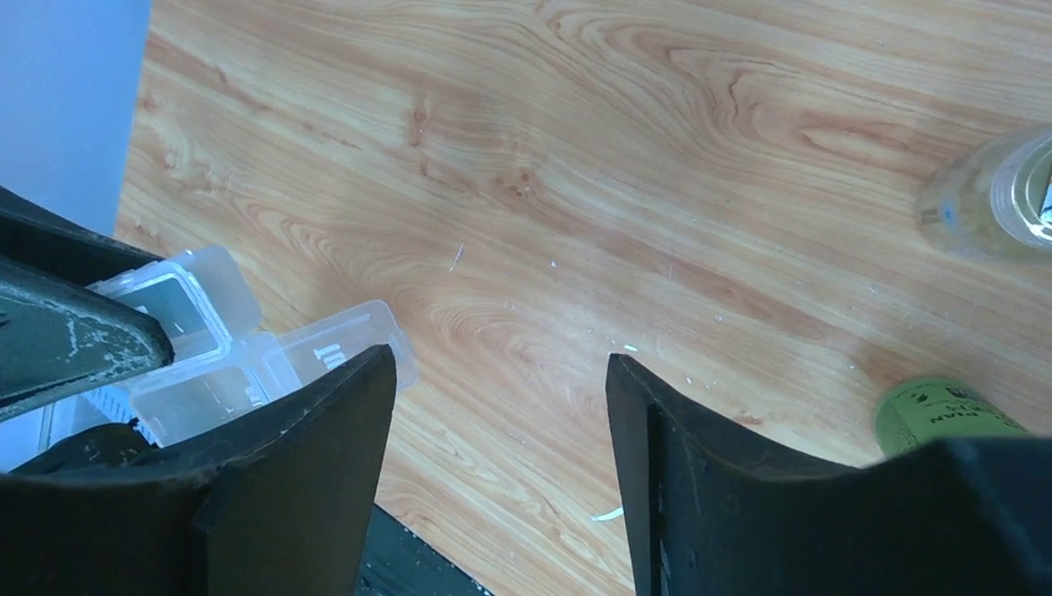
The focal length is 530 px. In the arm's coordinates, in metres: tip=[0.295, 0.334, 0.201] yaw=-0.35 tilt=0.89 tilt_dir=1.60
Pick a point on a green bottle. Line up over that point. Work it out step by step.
Green bottle: at (933, 409)
Spot straight below the gripper: (644, 304)
Offset right in the picture ≈ 0.131 m
Offset up in the picture ≈ -0.036 m
Picture right, in the arm's axes = (cos(yaw), sin(yaw)) = (cos(-0.35), sin(-0.35)) = (0.939, -0.343)
Picture up, in the arm's axes = (-sin(yaw), cos(yaw)) = (0.343, 0.939)
Move = offset right * picture right + offset up * picture up = 0.131 * (0.939, -0.343) + (-0.036) * (0.343, 0.939) = (0.111, -0.079) m
New position = tip + move = (0.295, 0.334) + (0.111, -0.079) = (0.406, 0.255) m
Length of the move = sqrt(0.111^2 + (-0.079)^2) = 0.136 m
Lined up to begin with (within 0.02 m)? 0.136 >= 0.02, so no
